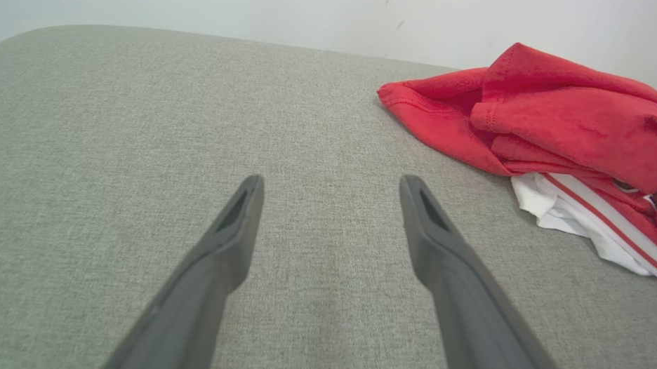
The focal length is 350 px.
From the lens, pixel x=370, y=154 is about 24.7cm away.
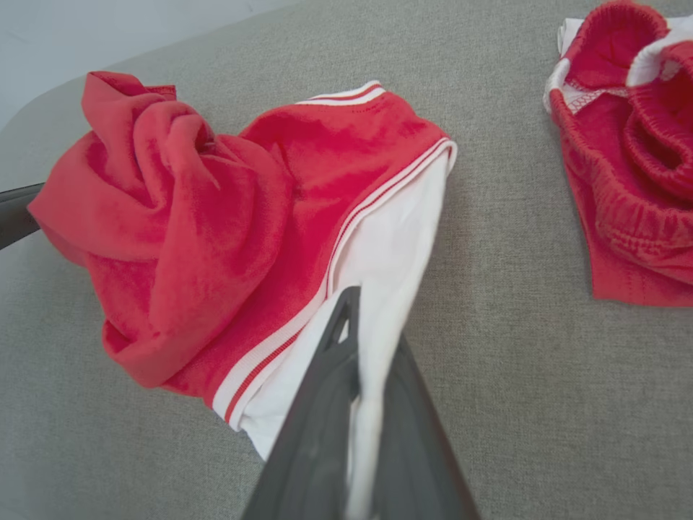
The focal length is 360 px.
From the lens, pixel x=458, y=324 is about 15.9cm away.
